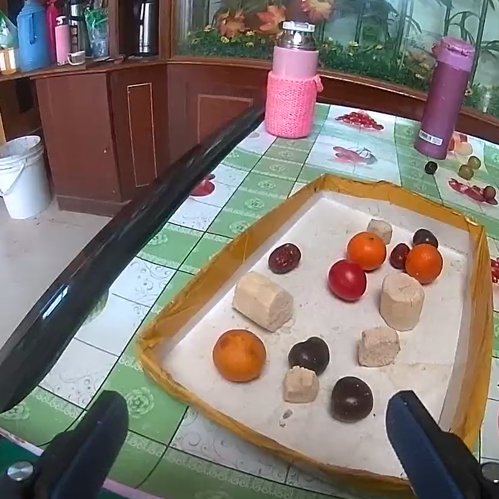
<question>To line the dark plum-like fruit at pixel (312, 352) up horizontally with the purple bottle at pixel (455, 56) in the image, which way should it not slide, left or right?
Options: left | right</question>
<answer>left</answer>
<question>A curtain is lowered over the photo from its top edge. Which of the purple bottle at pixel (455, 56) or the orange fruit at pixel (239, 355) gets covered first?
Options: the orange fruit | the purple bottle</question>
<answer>the purple bottle</answer>
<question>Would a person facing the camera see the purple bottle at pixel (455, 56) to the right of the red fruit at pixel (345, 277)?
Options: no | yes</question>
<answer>no</answer>
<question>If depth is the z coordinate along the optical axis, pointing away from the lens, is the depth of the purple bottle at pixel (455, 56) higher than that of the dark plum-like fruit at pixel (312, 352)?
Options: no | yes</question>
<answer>yes</answer>
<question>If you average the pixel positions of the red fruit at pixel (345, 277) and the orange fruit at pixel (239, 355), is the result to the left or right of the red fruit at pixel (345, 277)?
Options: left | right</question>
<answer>left</answer>
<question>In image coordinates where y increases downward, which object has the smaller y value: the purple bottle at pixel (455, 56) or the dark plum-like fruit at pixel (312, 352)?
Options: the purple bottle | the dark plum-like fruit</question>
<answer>the purple bottle</answer>
